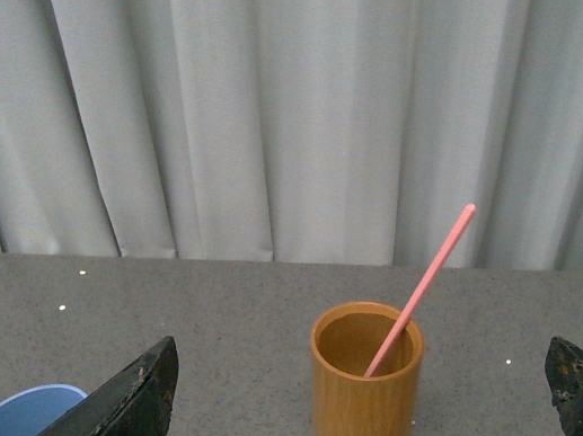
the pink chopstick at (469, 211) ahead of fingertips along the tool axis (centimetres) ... 20.1
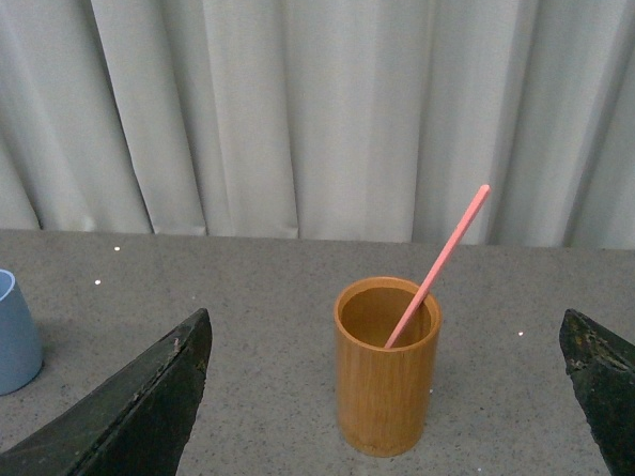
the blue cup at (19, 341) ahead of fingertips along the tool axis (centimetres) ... 21.3
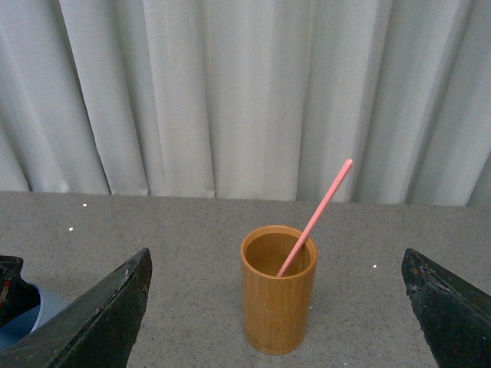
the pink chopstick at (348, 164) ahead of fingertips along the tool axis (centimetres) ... 20.4
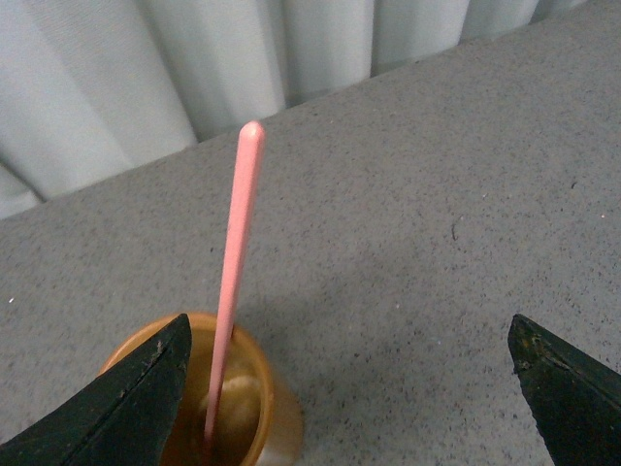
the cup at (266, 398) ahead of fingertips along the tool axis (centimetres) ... 2.9
